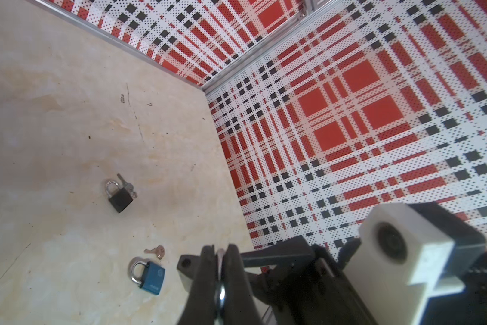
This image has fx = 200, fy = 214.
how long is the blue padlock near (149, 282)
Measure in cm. ~5.8cm.
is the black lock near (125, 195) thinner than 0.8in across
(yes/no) No.
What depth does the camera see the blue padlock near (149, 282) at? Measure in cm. ~32.8cm.
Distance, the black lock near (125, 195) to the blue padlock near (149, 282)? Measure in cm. ~13.9cm.
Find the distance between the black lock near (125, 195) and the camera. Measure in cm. ~35.9cm.
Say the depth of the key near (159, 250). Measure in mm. ~381mm.
